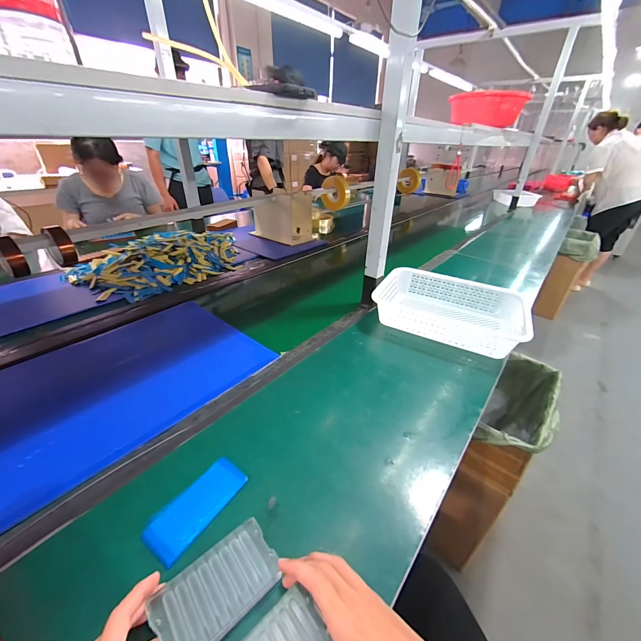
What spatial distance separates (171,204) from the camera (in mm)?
2087

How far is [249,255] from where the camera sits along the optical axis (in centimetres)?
121.3

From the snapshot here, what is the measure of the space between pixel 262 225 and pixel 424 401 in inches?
44.79

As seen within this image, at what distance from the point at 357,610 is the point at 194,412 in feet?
1.230

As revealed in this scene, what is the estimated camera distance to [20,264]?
68.1cm

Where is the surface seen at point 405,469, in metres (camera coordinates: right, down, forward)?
(0.128, 0.224, 0.447)

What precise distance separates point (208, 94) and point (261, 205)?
102.0cm

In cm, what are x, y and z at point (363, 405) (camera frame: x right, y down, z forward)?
(8.0, 15.8, 55.2)

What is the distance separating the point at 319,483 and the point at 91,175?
154.1cm

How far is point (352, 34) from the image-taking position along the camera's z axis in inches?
73.81

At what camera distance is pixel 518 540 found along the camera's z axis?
43.64 inches

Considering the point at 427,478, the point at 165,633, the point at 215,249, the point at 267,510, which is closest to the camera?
the point at 165,633

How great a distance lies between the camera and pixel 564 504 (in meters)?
1.203

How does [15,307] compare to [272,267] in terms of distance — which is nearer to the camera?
[15,307]

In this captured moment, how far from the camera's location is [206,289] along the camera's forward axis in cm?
95.1

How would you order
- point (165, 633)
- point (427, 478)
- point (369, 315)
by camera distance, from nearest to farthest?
point (165, 633) < point (427, 478) < point (369, 315)

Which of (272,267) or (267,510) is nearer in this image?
(267,510)

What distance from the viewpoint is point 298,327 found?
3.584 ft

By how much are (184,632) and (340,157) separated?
2.925 meters

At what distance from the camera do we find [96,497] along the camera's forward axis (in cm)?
39.5

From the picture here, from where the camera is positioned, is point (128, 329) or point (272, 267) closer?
point (128, 329)

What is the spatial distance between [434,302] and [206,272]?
0.770m

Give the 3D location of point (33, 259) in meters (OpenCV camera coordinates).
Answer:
(-1.301, -0.278, 1.346)
